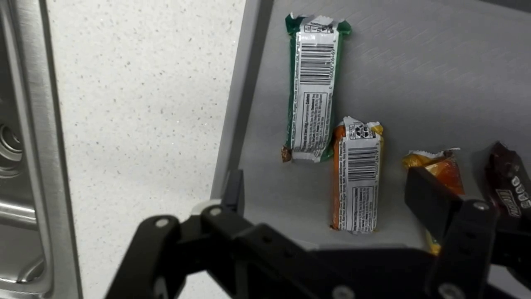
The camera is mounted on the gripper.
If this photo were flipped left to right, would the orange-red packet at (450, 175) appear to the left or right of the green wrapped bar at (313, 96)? left
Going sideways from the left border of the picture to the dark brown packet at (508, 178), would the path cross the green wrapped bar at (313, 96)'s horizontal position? yes
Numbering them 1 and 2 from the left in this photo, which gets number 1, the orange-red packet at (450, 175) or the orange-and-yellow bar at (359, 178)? the orange-and-yellow bar
